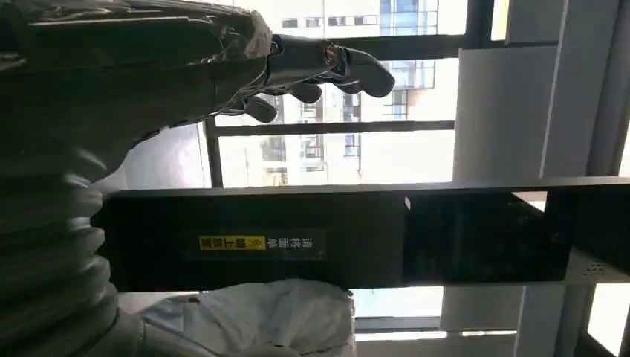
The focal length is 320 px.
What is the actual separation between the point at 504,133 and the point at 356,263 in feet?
6.46

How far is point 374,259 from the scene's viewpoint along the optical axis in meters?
0.44

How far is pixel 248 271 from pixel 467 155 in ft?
6.38

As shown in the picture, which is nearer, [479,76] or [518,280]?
[518,280]

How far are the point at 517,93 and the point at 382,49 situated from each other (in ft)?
2.93

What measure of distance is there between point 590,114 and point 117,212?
2394 millimetres

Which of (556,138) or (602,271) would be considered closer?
(602,271)

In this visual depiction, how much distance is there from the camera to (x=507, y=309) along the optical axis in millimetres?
2186

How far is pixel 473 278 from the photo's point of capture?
438 millimetres

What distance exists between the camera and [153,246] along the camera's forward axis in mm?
447

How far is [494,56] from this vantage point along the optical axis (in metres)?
1.94

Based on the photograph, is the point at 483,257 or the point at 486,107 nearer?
the point at 483,257

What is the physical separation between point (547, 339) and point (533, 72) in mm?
1739

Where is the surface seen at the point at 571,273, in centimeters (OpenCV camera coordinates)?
(34.4, 12.9, 43.0)

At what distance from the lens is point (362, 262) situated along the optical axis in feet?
1.45

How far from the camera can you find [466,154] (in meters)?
2.06

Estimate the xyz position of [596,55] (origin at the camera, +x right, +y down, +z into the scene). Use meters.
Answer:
(1.578, -0.710, 1.796)

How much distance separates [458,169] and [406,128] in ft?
1.46

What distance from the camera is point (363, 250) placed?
0.44 m

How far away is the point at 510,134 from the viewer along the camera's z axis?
200.6 centimetres

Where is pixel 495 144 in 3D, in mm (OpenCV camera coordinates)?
(1126, -223, 2026)
